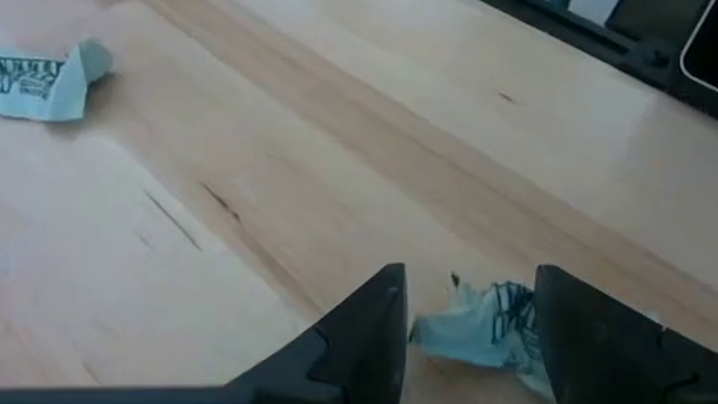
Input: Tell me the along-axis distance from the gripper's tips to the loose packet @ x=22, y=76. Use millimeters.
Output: 59
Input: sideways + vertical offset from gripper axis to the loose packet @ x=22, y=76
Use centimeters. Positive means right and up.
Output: [-13.7, 3.9]
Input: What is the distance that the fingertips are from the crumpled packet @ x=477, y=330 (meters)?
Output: 0.011
